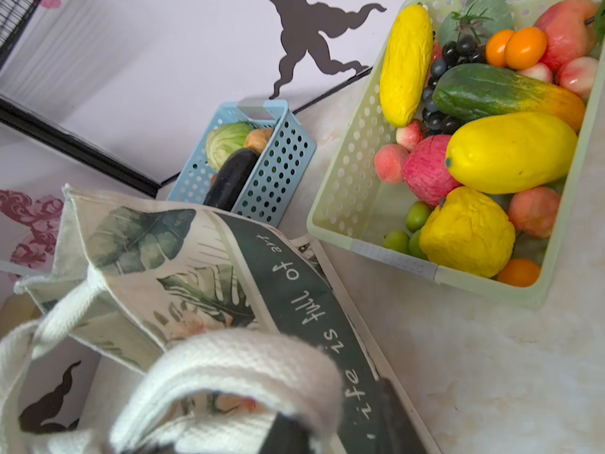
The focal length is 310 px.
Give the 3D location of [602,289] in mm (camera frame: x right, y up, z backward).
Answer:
(220, -43, -205)

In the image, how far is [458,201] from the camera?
22.6 cm

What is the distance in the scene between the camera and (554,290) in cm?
22.4

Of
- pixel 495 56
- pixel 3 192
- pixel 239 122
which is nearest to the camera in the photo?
pixel 495 56

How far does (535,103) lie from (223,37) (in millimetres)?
472

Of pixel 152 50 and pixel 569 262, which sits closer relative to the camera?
pixel 569 262

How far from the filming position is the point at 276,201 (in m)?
0.447

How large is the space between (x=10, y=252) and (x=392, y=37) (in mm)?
775

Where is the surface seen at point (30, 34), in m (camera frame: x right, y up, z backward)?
(-0.447, 0.300, -0.569)

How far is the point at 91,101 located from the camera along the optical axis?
2.218 feet

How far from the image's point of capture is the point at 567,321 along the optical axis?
0.213 metres

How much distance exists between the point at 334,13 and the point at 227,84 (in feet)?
0.775

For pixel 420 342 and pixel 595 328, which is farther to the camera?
pixel 420 342

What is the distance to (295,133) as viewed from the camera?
1.474ft

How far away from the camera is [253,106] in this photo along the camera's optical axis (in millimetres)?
491

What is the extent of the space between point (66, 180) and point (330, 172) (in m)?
0.706

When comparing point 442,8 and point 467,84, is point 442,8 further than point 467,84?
Yes

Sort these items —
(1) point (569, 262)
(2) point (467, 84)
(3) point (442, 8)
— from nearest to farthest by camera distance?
(1) point (569, 262), (2) point (467, 84), (3) point (442, 8)

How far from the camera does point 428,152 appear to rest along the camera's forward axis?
10.61 inches

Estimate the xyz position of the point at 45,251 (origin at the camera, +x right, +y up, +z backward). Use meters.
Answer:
(-0.520, -0.045, -0.713)

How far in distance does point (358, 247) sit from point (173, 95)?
53.9cm

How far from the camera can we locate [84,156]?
0.777m

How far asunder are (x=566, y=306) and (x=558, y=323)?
0.55 inches
